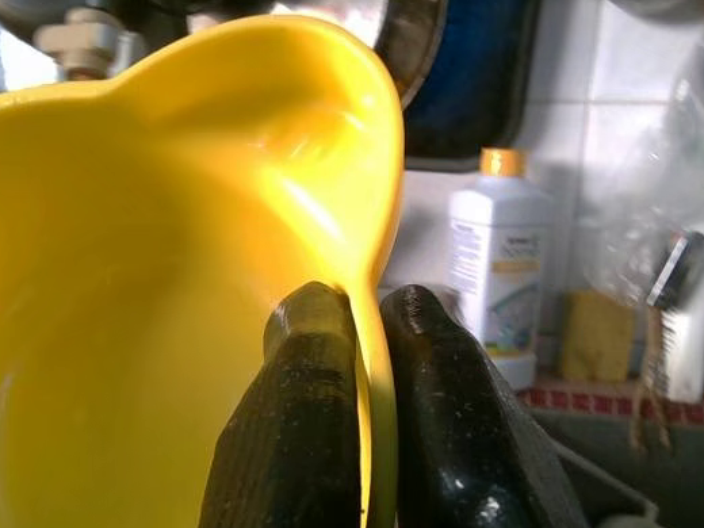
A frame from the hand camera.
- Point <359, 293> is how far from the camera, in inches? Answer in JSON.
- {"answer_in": 3}
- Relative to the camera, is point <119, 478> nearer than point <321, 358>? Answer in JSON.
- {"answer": false}
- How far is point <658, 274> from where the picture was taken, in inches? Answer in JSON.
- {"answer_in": 19}
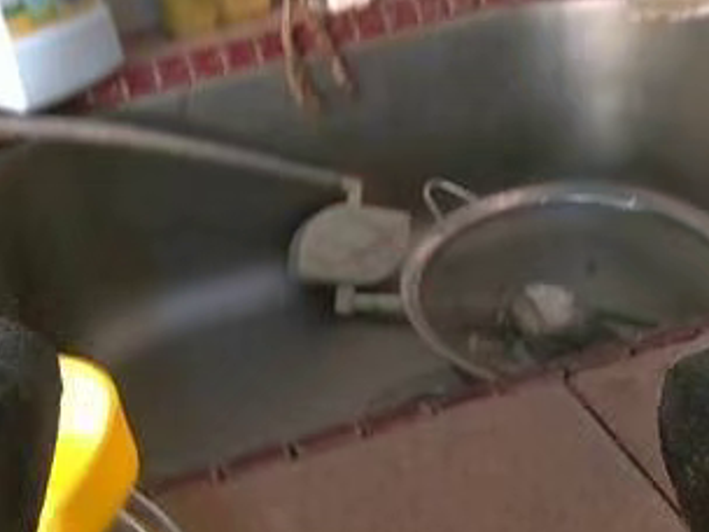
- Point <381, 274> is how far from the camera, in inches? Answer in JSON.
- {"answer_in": 22}
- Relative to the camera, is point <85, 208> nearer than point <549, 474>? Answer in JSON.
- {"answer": false}
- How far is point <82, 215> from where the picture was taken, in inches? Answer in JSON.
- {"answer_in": 20}
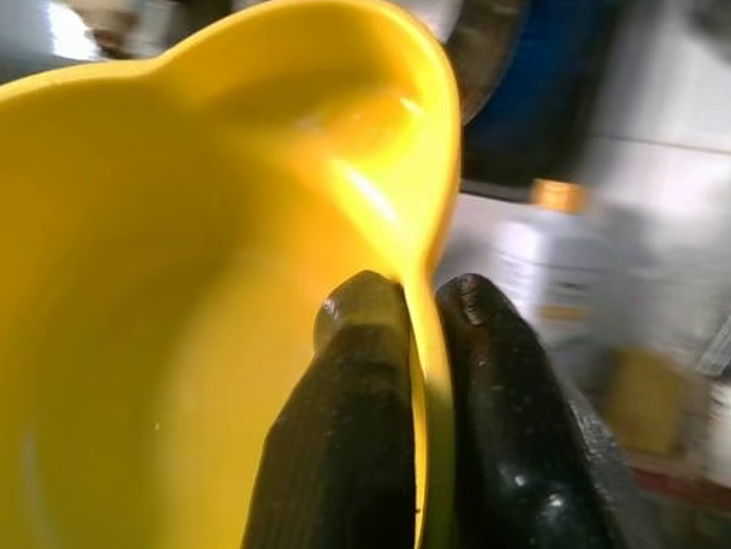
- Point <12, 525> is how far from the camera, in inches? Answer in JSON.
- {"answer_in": 5}
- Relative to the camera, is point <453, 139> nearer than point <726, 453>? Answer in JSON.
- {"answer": true}
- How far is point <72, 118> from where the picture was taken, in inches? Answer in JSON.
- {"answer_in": 4}
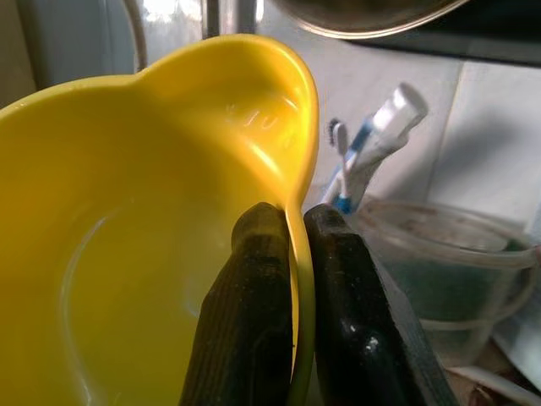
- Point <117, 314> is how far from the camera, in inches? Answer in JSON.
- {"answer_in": 5}
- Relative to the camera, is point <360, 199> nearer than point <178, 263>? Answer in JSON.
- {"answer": false}
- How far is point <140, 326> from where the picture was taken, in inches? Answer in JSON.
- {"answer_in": 5}
